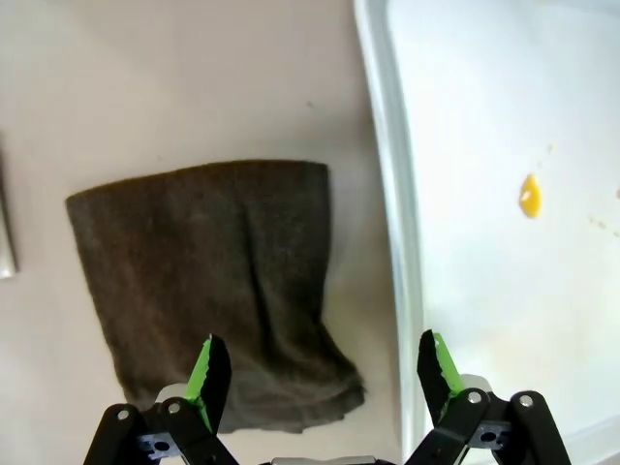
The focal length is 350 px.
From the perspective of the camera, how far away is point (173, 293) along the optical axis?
19.1 centimetres

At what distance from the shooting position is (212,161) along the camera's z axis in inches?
7.13

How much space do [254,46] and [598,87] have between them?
20.0cm

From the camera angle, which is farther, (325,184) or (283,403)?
(283,403)

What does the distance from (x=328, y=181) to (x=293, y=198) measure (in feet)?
0.06

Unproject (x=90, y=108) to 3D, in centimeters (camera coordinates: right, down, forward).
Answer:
(-13.8, -8.2, 18.3)

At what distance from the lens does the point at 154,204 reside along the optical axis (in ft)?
0.60

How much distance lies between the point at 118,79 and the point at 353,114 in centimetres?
14.2

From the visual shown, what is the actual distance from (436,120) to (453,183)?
3.3 centimetres

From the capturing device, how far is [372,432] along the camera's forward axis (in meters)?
0.21

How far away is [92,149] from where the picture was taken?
0.19 metres

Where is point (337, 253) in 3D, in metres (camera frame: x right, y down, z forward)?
(0.014, 0.008, 0.183)

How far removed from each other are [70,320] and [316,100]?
231mm

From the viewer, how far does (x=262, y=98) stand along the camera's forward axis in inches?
6.76

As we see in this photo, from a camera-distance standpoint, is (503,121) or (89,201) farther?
(89,201)

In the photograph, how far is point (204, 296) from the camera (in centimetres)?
18.8

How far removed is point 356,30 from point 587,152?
0.480 feet

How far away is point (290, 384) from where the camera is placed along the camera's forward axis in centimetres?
18.6

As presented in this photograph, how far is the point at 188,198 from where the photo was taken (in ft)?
0.59

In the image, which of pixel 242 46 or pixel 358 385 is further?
pixel 358 385

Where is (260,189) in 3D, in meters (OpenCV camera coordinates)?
(-0.025, -0.024, 0.173)
